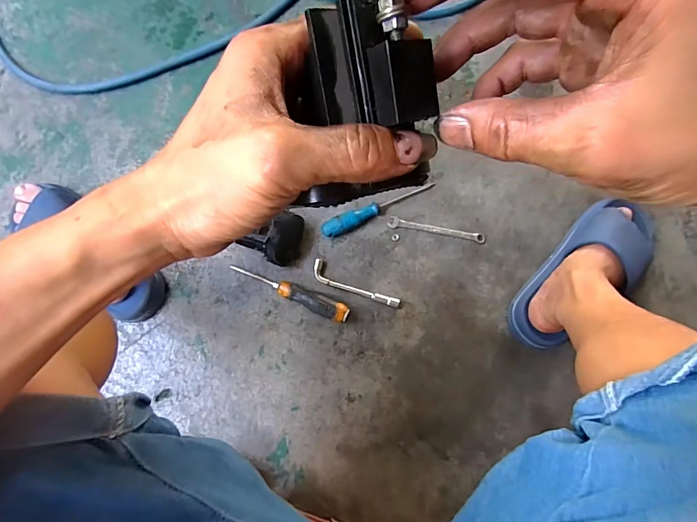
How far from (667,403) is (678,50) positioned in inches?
8.66

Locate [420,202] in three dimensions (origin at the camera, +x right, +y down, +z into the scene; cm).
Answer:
(11.6, -9.5, 65.4)

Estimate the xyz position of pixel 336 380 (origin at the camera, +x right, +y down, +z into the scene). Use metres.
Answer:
(-0.018, 0.178, 0.606)

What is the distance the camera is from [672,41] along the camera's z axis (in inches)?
4.70

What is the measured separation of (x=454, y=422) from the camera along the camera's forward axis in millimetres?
603

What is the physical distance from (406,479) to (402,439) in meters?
0.054

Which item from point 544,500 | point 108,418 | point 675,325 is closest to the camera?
point 108,418

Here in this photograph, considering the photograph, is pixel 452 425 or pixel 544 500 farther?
pixel 452 425

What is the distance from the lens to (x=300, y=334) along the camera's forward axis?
616mm

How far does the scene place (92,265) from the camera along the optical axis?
0.552 ft

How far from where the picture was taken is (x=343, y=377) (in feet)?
1.994

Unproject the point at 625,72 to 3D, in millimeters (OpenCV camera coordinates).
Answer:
(88, -60, 128)

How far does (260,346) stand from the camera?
2.017 feet

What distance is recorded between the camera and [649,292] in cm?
64.1

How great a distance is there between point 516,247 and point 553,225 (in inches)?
2.83

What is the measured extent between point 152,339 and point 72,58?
513 mm

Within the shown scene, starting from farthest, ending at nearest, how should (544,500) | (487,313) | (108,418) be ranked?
(487,313)
(544,500)
(108,418)

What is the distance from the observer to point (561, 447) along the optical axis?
27.9cm

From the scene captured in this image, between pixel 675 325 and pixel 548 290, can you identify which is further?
pixel 548 290

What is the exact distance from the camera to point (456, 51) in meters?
0.183

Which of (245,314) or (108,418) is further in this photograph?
(245,314)

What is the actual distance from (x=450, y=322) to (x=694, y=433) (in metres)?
0.405

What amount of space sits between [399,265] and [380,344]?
0.416 ft
